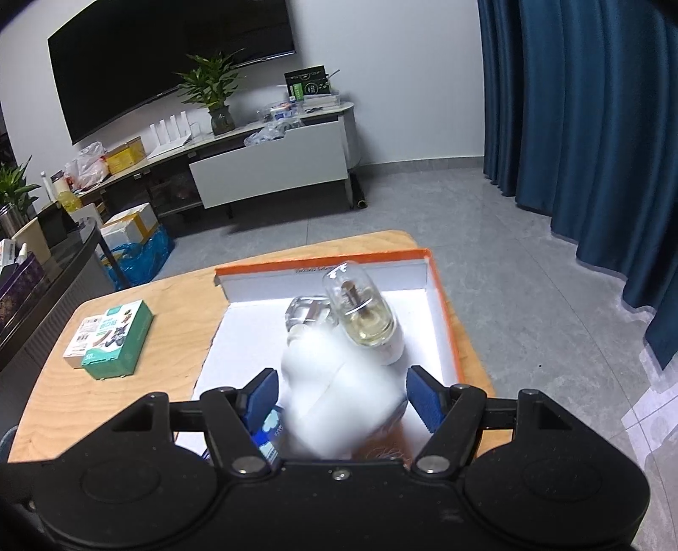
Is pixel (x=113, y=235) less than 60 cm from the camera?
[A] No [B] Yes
[A] No
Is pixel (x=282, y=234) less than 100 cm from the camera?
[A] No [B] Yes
[A] No
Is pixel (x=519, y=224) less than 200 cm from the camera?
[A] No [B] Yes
[B] Yes
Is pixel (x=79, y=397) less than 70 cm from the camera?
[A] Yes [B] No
[A] Yes
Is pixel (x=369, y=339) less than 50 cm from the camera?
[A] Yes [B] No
[A] Yes
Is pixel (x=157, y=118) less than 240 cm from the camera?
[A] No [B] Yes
[B] Yes
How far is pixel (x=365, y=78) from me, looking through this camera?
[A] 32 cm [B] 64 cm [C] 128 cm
[C] 128 cm
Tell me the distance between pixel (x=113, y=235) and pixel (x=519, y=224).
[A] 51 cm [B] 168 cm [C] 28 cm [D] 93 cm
[B] 168 cm
